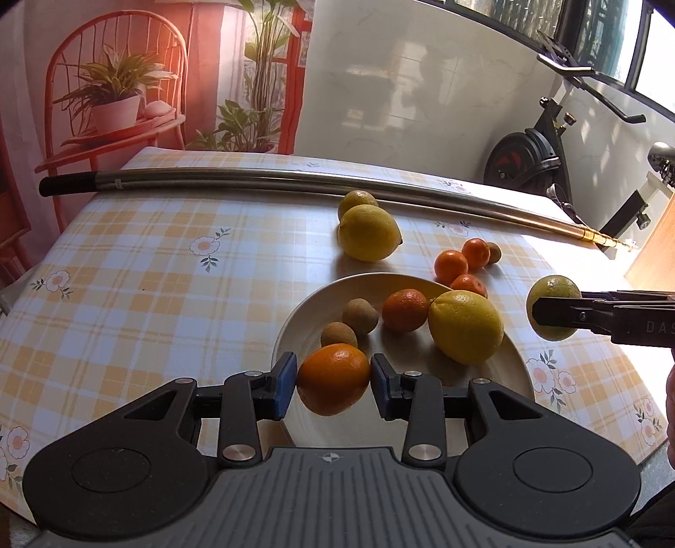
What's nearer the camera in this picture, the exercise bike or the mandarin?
the mandarin

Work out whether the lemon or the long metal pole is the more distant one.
the long metal pole

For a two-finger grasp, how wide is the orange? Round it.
4 cm

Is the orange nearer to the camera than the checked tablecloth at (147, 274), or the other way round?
the orange

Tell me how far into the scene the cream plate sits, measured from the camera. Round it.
22 cm

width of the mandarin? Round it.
4 cm

